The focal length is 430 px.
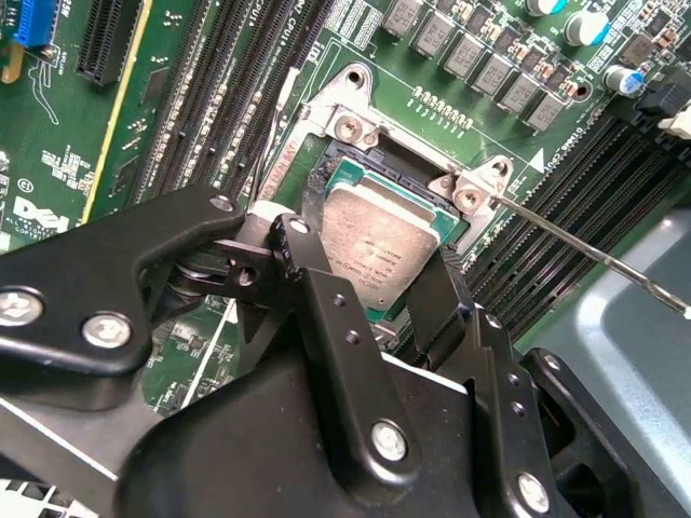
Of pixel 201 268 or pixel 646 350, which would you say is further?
pixel 646 350

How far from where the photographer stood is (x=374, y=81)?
12.9 cm

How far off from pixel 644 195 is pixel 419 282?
8.4 centimetres

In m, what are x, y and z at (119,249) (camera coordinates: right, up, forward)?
(-0.041, 0.001, 0.077)

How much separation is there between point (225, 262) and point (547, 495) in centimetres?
8.0

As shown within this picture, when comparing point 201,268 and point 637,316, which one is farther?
point 637,316

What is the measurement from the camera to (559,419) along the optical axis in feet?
0.337

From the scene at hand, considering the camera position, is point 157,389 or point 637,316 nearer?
point 637,316

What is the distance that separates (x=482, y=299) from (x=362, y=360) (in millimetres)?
107

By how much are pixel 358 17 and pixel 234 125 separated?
49mm

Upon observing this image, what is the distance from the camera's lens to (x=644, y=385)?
0.136 metres

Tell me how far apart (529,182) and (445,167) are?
0.033 metres

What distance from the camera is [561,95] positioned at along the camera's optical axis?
130mm

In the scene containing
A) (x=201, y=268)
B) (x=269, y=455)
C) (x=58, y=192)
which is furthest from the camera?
(x=58, y=192)

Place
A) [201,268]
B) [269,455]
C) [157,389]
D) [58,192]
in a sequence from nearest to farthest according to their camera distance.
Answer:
[269,455], [201,268], [58,192], [157,389]

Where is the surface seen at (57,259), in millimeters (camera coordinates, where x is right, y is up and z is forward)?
(-46, 0, 68)

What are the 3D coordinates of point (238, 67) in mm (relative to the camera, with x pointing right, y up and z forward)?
(-32, 57, 127)

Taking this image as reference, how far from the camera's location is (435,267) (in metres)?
0.139

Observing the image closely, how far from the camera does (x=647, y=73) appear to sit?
127 millimetres

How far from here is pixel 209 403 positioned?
0.064 m

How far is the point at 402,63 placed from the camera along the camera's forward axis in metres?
0.126

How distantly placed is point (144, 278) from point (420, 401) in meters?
0.057

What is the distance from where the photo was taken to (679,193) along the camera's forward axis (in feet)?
0.480
